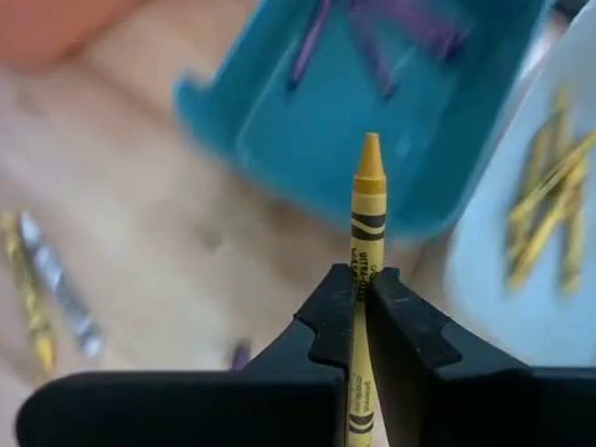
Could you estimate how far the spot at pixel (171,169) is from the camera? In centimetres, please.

Maybe 26.2 cm.

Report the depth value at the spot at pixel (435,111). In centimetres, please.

Close to 26.4 cm.

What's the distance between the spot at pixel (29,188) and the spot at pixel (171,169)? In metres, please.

They're about 0.086 m apart.

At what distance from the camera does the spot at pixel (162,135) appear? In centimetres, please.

The spot at pixel (162,135) sits about 26.6 cm away.

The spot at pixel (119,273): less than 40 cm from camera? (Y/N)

Y.

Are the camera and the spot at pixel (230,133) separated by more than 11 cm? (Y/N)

Y.

